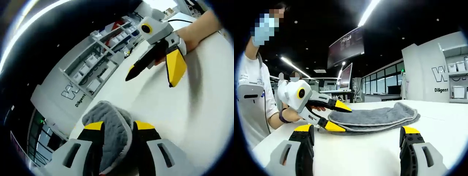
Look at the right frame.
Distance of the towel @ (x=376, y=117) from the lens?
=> The camera is 9.5 in from the towel @ (x=376, y=117).
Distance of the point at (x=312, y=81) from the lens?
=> The camera is 208.4 in from the point at (x=312, y=81).
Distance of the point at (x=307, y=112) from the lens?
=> The camera is 6.6 in from the point at (x=307, y=112).
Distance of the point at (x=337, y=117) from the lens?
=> The camera is 8.9 in from the point at (x=337, y=117).
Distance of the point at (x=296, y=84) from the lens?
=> The camera is 5.6 in from the point at (x=296, y=84).
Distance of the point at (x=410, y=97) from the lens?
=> The camera is 85.2 in from the point at (x=410, y=97).
